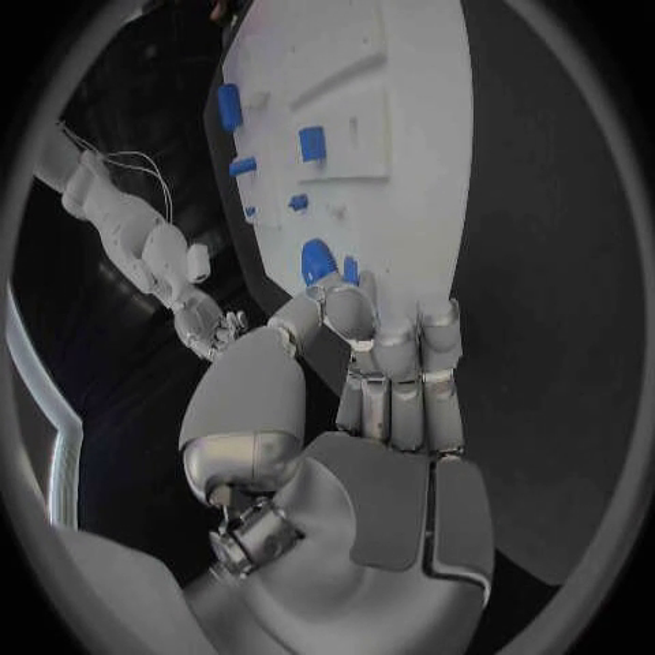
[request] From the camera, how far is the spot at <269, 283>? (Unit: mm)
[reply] 455 millimetres
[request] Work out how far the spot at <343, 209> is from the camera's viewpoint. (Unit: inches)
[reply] 6.0 inches
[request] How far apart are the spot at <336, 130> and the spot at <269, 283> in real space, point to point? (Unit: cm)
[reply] 38.1 centimetres
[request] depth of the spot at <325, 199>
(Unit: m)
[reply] 0.166 metres
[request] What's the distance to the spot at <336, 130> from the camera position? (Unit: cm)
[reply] 11.1 centimetres
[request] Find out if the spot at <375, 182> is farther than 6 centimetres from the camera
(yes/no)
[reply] Yes
